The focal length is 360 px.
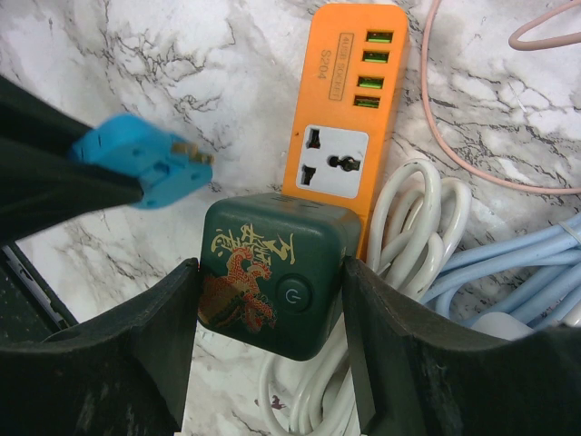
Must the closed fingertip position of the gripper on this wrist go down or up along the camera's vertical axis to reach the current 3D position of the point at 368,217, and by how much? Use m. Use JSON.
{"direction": "up", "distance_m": 0.021}

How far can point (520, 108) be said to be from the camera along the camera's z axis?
183 mm

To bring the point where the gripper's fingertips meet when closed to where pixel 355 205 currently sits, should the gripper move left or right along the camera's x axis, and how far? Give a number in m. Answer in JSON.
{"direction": "right", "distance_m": 0.037}

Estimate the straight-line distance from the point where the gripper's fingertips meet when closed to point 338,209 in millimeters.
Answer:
40

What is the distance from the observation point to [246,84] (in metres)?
0.229

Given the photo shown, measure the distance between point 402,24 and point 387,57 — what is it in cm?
1.6

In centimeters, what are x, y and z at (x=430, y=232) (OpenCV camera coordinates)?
(6.4, 0.5, 16.6)

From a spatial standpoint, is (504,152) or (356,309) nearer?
(356,309)

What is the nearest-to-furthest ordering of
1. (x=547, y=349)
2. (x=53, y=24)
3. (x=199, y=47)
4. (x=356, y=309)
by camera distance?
(x=547, y=349)
(x=356, y=309)
(x=199, y=47)
(x=53, y=24)

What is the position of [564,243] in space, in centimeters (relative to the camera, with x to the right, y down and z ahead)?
(12.3, 1.1, 15.9)

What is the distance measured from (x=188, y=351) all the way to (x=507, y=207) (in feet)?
0.569

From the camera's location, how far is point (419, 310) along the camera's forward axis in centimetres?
9.0

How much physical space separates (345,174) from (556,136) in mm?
109

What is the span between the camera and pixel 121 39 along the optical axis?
0.840 ft

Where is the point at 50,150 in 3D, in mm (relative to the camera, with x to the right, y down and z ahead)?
(-117, -34, 169)

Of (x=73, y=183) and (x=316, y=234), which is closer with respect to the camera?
(x=316, y=234)

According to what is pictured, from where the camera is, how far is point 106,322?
8.3 centimetres

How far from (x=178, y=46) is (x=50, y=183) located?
0.140 metres

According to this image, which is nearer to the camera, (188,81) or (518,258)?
(518,258)

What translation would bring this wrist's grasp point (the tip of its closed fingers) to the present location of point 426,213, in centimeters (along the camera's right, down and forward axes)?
(6.8, -2.3, 1.7)

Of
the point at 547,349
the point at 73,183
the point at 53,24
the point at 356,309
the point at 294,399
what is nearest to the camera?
the point at 547,349

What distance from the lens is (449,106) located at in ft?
0.634

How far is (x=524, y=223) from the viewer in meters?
0.187

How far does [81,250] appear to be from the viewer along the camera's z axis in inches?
11.20

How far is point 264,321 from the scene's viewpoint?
0.137 meters

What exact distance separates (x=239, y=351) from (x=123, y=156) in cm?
15.1

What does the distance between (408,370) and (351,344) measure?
0.198ft
